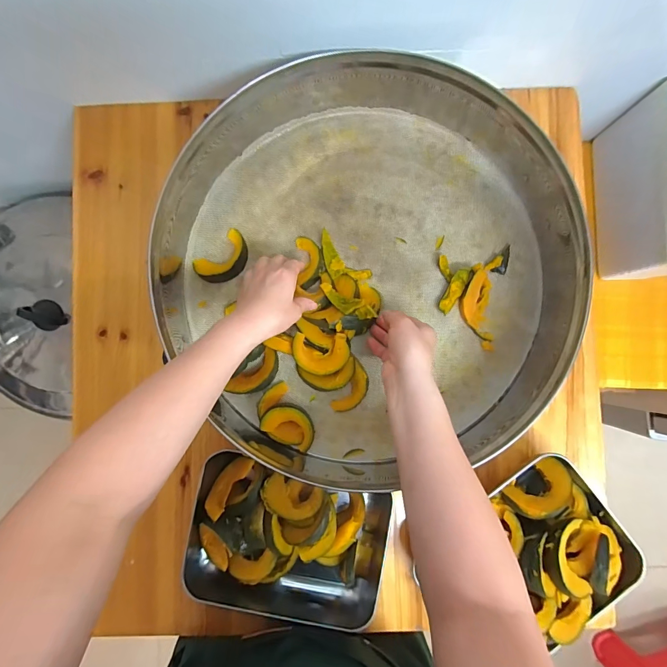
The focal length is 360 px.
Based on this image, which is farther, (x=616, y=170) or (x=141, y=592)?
(x=616, y=170)

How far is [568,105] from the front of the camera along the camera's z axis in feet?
1.764

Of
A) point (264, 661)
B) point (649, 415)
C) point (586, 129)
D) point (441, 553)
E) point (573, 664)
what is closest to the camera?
point (441, 553)

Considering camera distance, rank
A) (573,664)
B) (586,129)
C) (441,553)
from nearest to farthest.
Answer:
(441,553) → (586,129) → (573,664)

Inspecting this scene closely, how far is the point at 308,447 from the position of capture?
491mm

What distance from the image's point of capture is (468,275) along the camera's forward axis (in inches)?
19.60

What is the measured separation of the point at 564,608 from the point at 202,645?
1.507 feet

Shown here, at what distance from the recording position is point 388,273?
0.519 metres

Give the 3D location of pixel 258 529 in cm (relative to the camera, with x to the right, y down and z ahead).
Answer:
(-9.9, 25.7, 47.3)

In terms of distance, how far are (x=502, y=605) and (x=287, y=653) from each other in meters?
0.261

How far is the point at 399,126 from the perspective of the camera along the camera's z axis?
519mm

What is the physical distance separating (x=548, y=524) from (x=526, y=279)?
320 millimetres

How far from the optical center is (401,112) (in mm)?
517

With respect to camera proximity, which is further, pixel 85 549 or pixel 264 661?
pixel 264 661

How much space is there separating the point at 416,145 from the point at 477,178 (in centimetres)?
9.9

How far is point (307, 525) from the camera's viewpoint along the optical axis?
19.15 inches

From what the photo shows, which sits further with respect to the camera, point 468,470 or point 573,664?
point 573,664

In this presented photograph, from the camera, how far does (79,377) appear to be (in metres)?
0.528

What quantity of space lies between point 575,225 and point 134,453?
50.6cm

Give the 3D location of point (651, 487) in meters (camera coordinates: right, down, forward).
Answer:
(1.168, 0.565, 1.324)

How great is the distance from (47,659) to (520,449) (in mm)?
527

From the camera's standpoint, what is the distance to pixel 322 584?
511 mm

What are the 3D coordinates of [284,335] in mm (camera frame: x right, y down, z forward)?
(-69, 3, 503)
